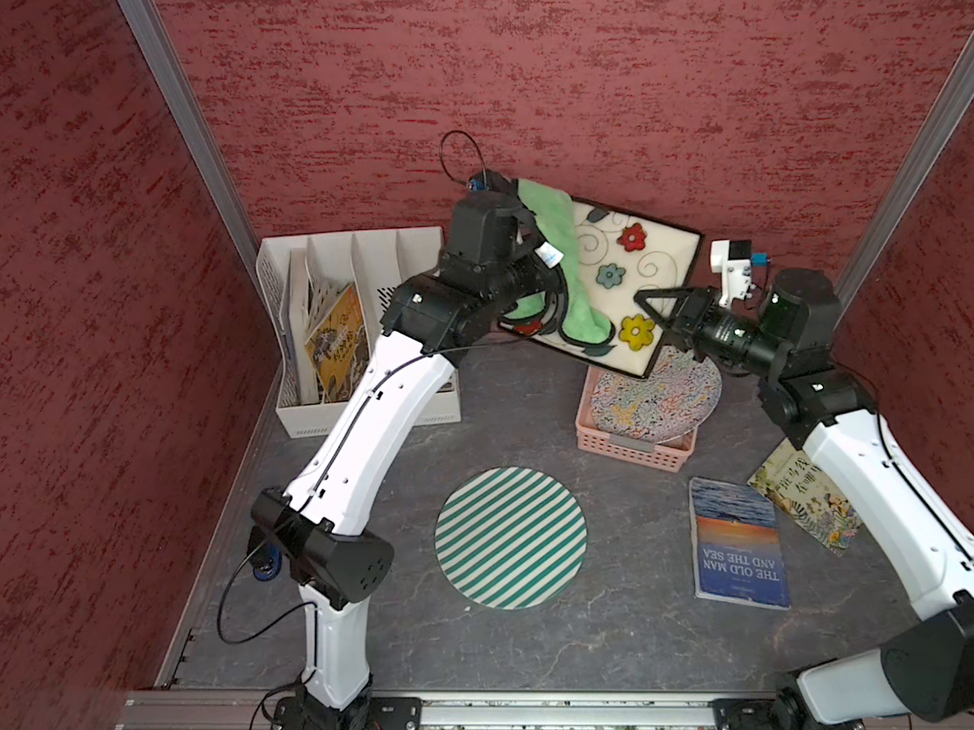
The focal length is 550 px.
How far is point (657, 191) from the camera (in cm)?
99.0
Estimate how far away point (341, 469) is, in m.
0.476
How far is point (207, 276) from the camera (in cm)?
95.8
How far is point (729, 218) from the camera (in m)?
1.034
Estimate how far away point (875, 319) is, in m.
1.077
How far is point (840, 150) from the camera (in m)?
0.937
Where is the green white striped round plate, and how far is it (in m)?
(507, 538), 0.929 m
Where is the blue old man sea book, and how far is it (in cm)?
(736, 526), 93.6 cm
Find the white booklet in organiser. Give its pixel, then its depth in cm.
(297, 301), 94.8 cm
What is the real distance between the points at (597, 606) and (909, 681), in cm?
46.6
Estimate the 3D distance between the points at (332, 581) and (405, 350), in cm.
20.8
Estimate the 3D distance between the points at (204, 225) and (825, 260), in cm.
117.1
